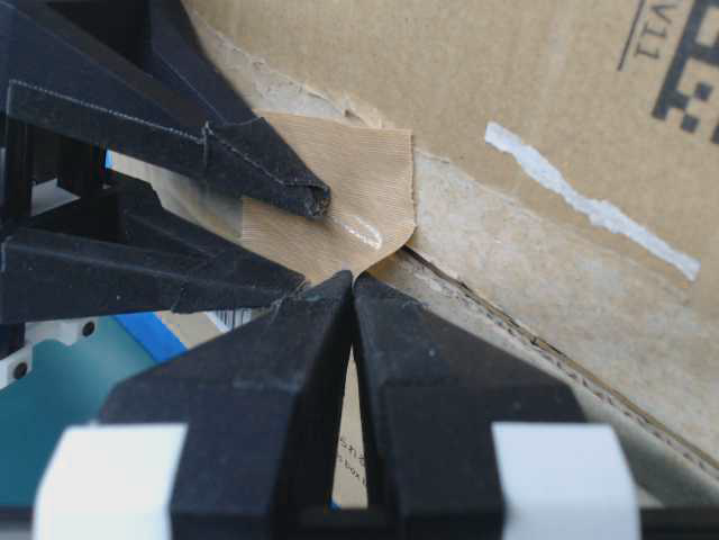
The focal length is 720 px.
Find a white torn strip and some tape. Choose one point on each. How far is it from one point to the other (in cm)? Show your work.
White torn strip: at (584, 204), depth ~ 11.5 cm
Tape: at (347, 192), depth ~ 15.7 cm
Difference across the image ~ 3.9 cm
Depth difference = 15.7 - 11.5 = 4.2 cm
Total distance = sqrt(difference across the image**2 + depth difference**2) = sqrt(3.9**2 + 4.2**2) = 5.7 cm
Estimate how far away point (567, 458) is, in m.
0.07
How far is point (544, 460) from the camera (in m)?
0.07
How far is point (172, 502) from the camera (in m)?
0.06
